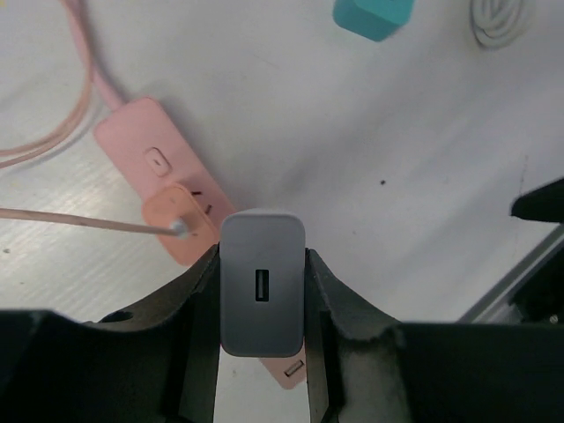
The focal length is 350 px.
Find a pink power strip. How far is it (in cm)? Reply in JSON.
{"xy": [137, 137], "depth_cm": 20.9}
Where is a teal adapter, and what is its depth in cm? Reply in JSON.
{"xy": [374, 19], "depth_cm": 24.5}
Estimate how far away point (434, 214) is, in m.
0.30
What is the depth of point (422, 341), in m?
0.03
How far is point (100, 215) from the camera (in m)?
0.23
